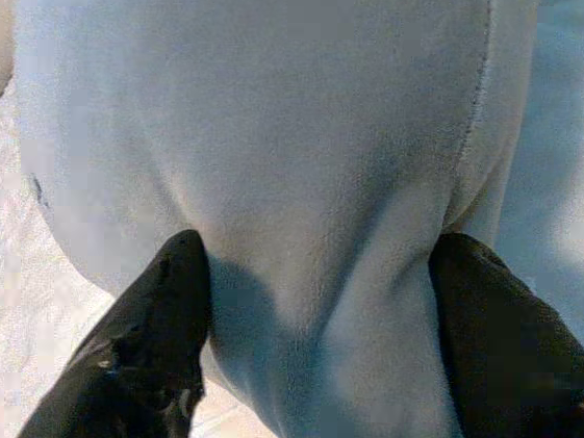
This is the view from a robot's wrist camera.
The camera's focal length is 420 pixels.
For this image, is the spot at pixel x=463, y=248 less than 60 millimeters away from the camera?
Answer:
No
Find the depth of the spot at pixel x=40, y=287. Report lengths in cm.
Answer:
It's roughly 43.5 centimeters from the lens.
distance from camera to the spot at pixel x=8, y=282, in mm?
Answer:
Depth: 511 millimeters.
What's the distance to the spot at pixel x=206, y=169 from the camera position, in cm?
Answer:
The spot at pixel x=206, y=169 sits about 9.1 centimeters away.
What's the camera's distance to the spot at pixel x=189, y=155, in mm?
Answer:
It's about 92 millimeters away.
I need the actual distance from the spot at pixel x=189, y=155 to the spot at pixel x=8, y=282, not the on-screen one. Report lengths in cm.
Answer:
Estimated: 53.8 centimeters.
